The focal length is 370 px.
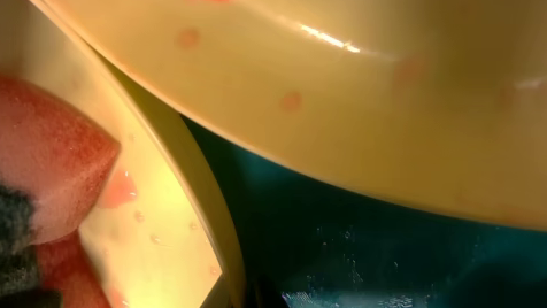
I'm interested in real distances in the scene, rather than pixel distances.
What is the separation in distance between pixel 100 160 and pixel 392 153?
69 mm

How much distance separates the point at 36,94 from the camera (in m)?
0.091

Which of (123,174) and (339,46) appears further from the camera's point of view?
(123,174)

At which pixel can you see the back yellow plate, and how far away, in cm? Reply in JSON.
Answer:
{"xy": [398, 54], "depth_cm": 6.8}

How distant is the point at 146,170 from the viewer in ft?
0.314

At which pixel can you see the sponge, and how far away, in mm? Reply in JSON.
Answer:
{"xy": [6, 181], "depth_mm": 79}

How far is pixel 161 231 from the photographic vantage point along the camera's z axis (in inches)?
4.04

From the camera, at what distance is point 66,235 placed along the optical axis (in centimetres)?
10.6

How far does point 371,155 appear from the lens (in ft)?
0.226

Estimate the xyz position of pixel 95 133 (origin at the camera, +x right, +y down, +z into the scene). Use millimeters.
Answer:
(-46, -5, 92)

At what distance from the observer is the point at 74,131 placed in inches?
3.52

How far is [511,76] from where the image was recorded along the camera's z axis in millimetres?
65

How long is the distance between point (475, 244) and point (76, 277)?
0.364 feet

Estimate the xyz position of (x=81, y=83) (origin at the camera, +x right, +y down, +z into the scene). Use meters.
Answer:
(-0.049, -0.018, 0.091)

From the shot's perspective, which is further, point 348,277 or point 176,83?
point 348,277

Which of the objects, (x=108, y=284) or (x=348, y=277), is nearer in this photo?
(x=348, y=277)

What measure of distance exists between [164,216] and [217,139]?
31 mm

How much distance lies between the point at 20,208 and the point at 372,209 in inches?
3.08

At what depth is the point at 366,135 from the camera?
69mm

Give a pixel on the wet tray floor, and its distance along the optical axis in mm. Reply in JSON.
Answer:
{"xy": [420, 284], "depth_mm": 84}
